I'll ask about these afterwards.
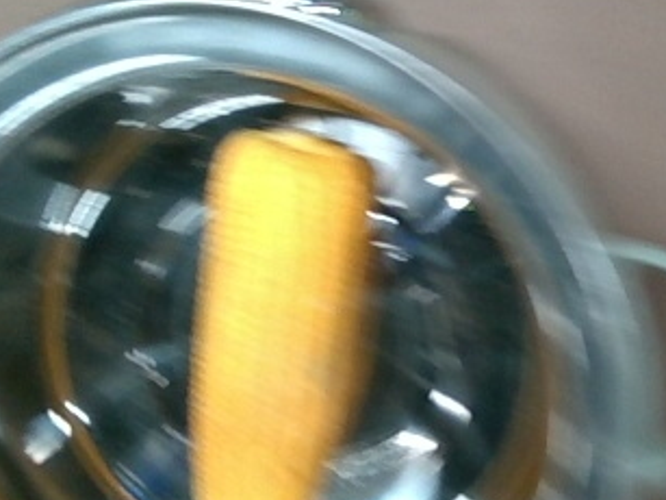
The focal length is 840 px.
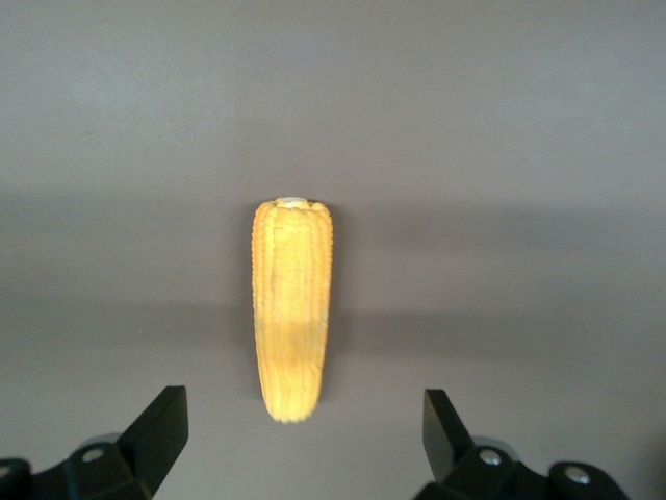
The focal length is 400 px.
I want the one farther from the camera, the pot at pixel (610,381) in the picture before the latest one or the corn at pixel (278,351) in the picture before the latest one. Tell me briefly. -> I'd go with the corn.
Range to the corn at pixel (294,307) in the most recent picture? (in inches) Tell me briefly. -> That's 9.8 inches.
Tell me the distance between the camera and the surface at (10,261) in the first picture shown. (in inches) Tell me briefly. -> It's roughly 12.2 inches from the lens.
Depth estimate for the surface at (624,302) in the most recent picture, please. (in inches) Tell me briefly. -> It's 11.5 inches away.
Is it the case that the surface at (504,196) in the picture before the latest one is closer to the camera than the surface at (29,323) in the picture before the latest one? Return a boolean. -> true
